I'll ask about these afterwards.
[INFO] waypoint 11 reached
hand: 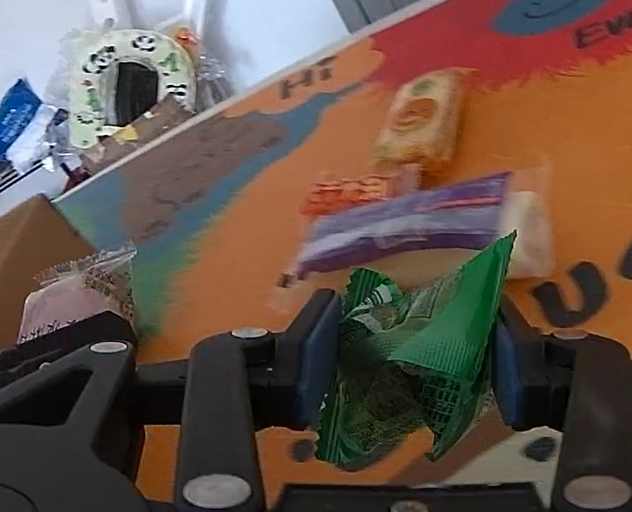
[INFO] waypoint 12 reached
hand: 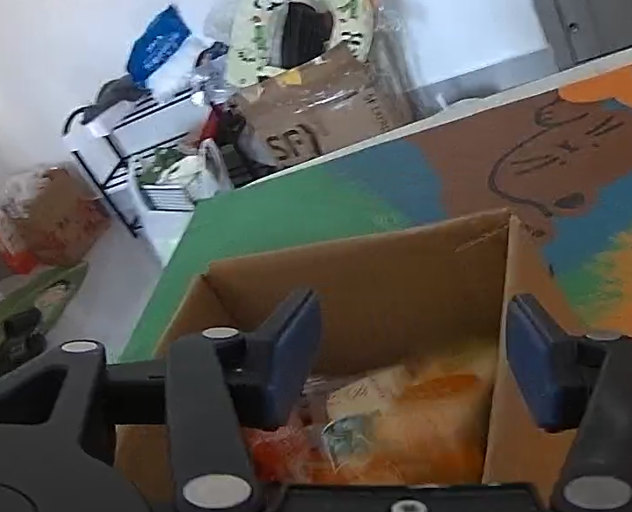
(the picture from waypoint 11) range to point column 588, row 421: 73 mm
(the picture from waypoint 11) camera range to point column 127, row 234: 493 mm
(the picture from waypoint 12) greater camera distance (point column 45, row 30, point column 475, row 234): point column 45, row 30
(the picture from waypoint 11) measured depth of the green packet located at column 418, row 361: 119 mm
